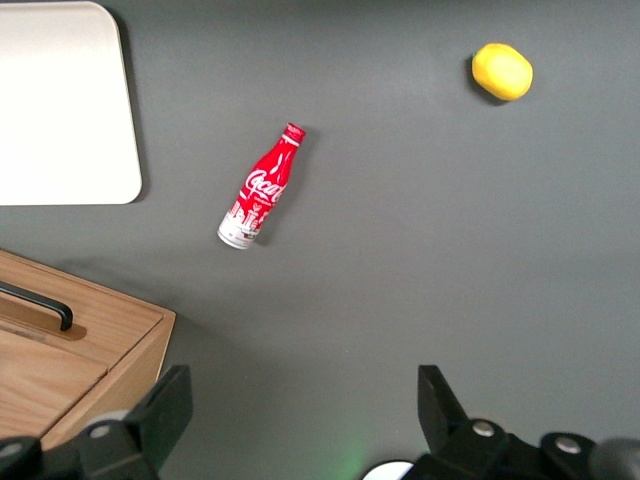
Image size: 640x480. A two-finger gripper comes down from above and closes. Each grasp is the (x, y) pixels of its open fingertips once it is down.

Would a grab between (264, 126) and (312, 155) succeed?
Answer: No

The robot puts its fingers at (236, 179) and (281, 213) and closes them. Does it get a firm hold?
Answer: Yes

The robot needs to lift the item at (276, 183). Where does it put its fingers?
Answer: [[242, 173], [286, 200]]

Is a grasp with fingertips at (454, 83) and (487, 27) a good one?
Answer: No

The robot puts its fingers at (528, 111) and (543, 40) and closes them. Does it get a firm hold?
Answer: No

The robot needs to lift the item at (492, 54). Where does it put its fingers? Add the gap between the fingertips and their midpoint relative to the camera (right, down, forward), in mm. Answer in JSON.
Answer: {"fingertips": [[479, 97], [516, 47]], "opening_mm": 73, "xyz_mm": [226, -219, 499]}

